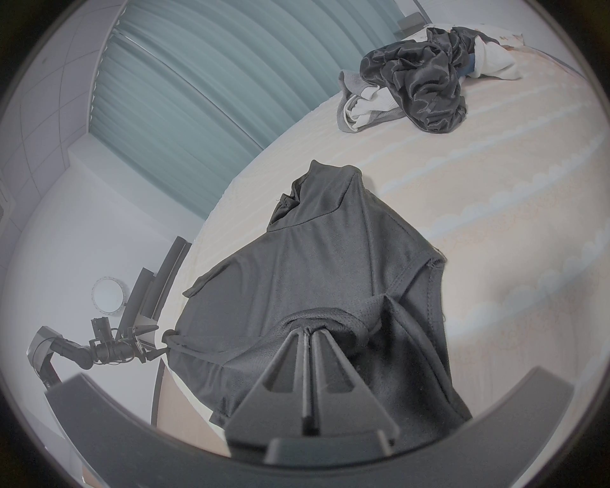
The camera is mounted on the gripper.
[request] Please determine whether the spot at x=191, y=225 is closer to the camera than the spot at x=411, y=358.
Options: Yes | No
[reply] No
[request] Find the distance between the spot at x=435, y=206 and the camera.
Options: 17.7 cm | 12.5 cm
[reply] 12.5 cm
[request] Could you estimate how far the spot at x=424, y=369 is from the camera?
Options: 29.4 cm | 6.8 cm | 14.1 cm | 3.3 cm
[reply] 6.8 cm
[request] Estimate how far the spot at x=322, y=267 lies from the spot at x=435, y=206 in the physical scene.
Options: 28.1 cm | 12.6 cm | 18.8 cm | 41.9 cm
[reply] 12.6 cm
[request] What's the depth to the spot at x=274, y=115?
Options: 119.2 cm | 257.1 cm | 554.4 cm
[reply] 119.2 cm
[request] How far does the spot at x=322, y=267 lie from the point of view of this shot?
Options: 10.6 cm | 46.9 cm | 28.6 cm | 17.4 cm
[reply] 17.4 cm
